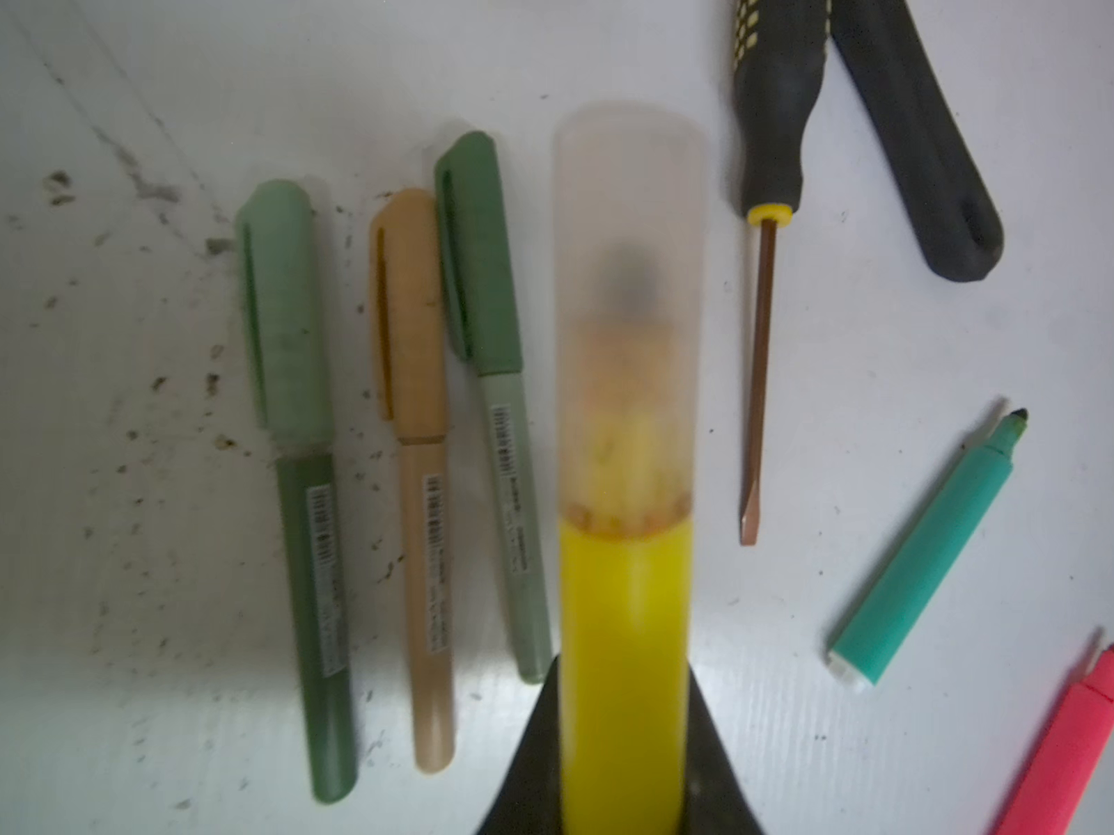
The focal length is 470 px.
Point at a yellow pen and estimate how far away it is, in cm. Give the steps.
Position in the image: (406, 311)
Endpoints: (399, 193), (436, 771)
Size in the image = √((436 − 399)² + (771 − 193)²) = 579 px
Real size ≈ 13.6 cm
Distance from the camera = focal length × real size ÷ size in the image = 470 × 13.6 ÷ 579 = 11.0 cm
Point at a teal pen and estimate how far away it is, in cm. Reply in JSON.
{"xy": [865, 648], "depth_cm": 15.4}
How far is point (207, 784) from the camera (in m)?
0.11
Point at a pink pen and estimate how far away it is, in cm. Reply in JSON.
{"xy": [1050, 790], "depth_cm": 18.1}
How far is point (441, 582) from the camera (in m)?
0.12
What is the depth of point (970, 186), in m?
0.16
